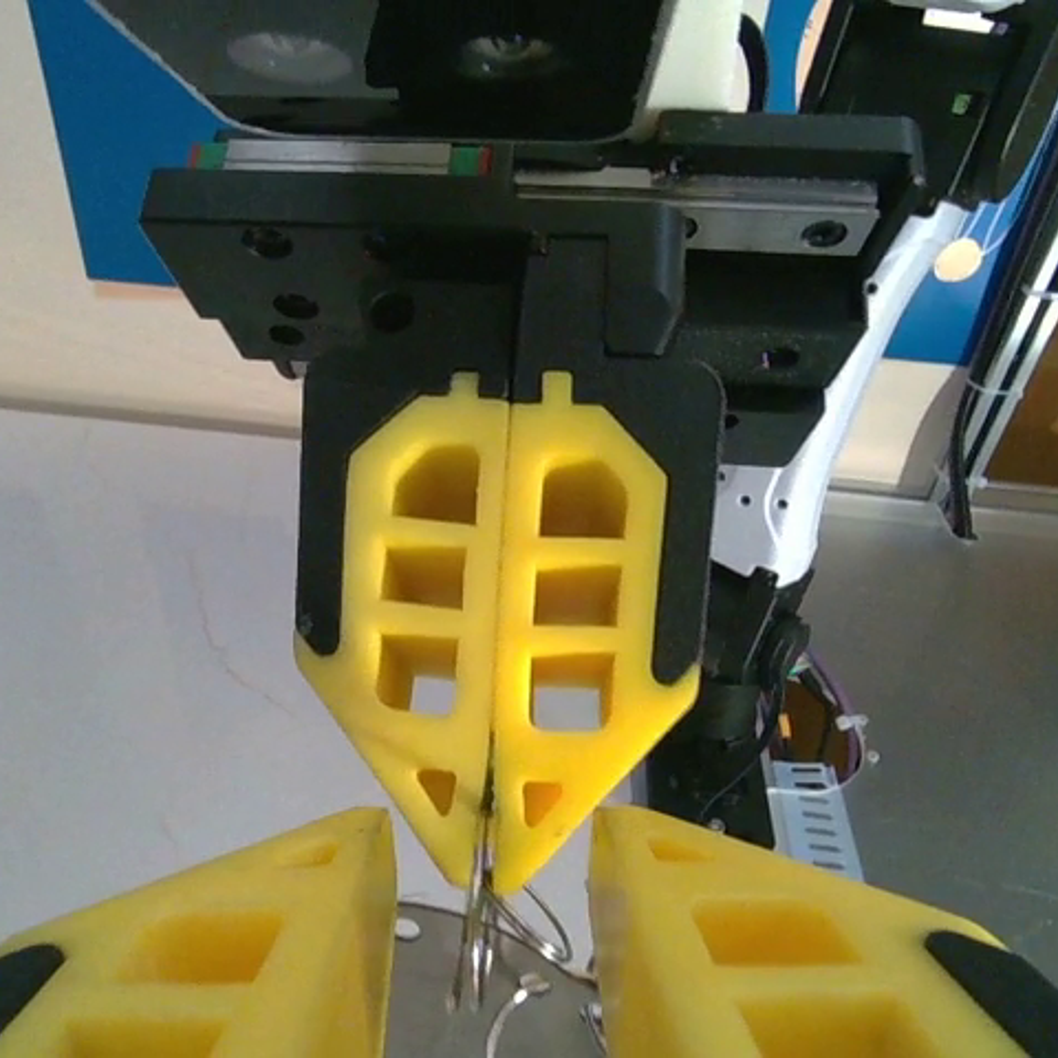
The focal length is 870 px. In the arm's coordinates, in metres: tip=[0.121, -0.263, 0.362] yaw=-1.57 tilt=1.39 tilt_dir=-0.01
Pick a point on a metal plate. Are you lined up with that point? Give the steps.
Metal plate: pixel (545, 1026)
Where the gripper would land if lowered straight down: below the picture
Error right in the picture ≈ 0.038 m
Error up in the picture ≈ 0.136 m
Picture right, in the arm's axes = (cos(yaw), sin(yaw)) = (cos(-1.57), sin(-1.57)) = (0.001, -1.000)
Picture up, in the arm's axes = (-sin(yaw), cos(yaw)) = (1.000, 0.001)
Move = error right × picture right + error up × picture up = 0.038 × (0.001, -1.000) + 0.136 × (1.000, 0.001) = (0.136, -0.038) m
New position = tip + move = (0.121, -0.263) + (0.136, -0.038) = (0.257, -0.301) m
Length of the move = √(0.136² + (-0.038)²) = 0.141 m
Lined up (within 0.02 m)? 0.141 ≥ 0.02, so no
